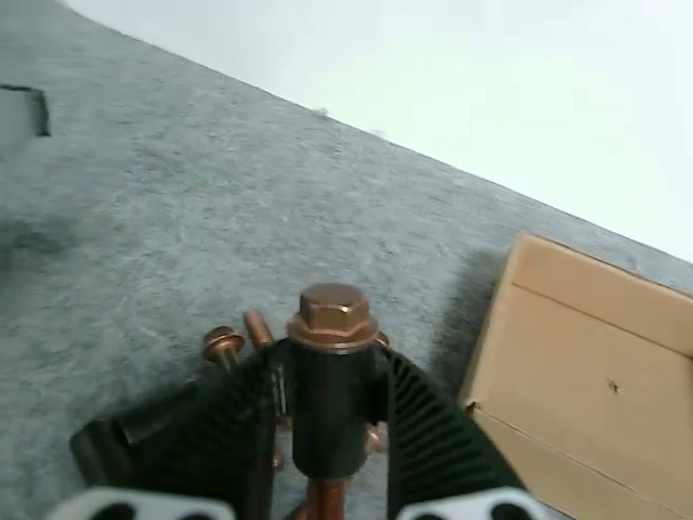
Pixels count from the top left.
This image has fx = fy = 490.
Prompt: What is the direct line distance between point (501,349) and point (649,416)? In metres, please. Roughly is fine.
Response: 0.08 m

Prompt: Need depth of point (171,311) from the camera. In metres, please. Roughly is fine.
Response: 0.26 m

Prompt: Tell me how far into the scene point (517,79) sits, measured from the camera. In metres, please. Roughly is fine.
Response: 0.39 m

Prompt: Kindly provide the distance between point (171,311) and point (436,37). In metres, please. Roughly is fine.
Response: 0.30 m

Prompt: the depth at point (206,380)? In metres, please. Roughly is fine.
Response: 0.23 m

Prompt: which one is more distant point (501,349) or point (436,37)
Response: point (436,37)

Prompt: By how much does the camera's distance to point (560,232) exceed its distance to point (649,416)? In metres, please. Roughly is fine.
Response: 0.14 m

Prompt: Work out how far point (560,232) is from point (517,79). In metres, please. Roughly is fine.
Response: 0.13 m

